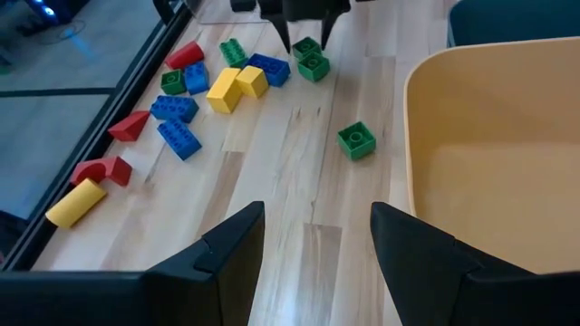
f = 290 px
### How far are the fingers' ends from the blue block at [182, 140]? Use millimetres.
approx 315 mm

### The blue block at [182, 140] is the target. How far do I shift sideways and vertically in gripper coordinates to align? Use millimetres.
The in-plane displacement from the gripper axis to the blue block at [182, 140] amounts to 154 mm to the left and 44 mm down.

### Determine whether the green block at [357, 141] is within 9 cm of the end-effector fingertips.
no

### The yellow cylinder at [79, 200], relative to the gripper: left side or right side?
My answer: left.

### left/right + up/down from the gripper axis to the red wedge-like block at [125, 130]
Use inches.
Move 9.8 in to the left and 1.5 in down.

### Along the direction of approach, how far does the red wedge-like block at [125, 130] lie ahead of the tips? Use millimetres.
307 mm along the approach axis.

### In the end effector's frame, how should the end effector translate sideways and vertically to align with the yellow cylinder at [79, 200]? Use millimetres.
In the end effector's frame, pointing the fingers straight at the yellow cylinder at [79, 200] calls for a shift of 273 mm to the left and 107 mm down.

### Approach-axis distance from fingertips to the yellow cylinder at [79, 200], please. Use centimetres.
22.3 cm.

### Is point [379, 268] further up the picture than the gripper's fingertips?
No.

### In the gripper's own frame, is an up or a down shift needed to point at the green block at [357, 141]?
For pointing at the green block at [357, 141], the required vertical shift in the gripper frame is down.

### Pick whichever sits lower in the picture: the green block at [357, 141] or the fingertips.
In the picture, the fingertips appear lower than the green block at [357, 141].

